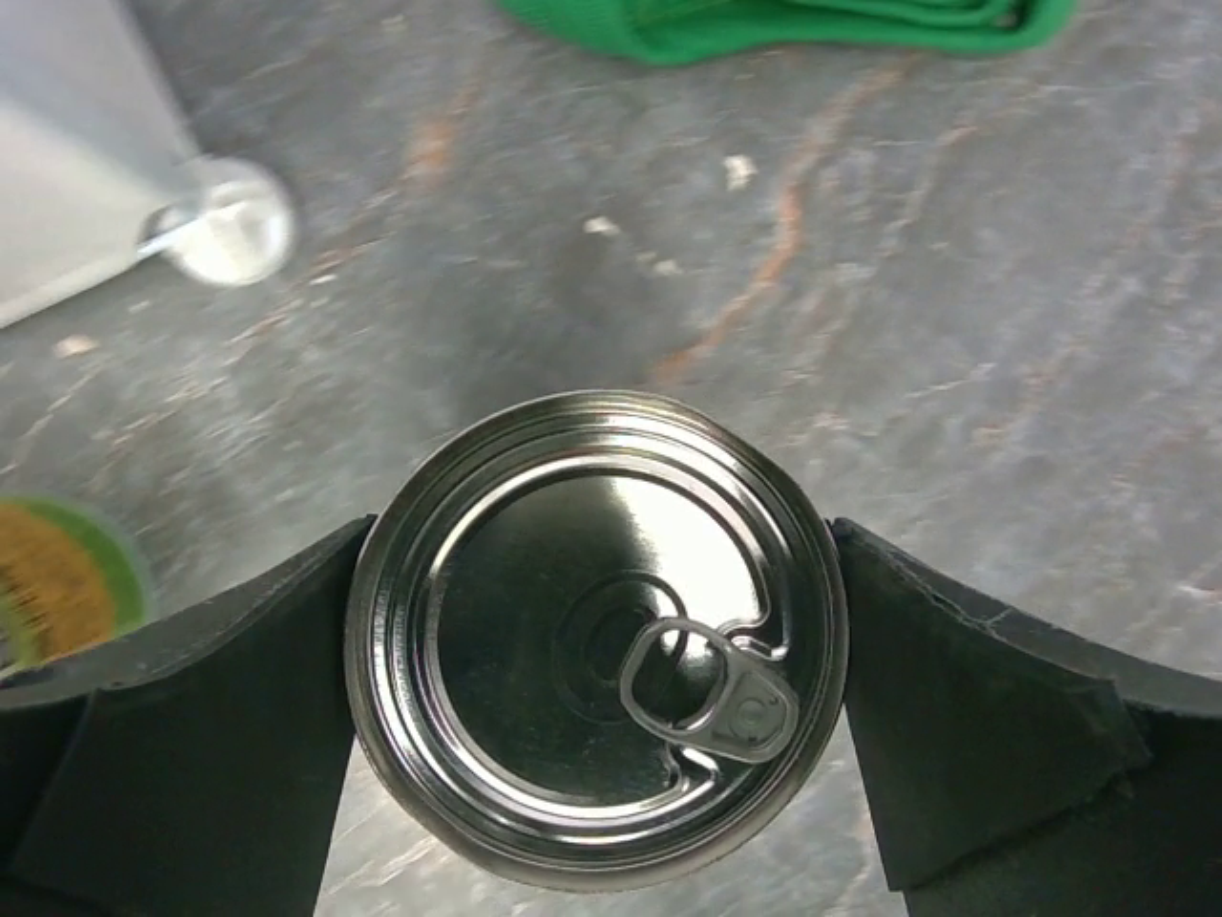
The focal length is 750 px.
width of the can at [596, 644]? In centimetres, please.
7.5
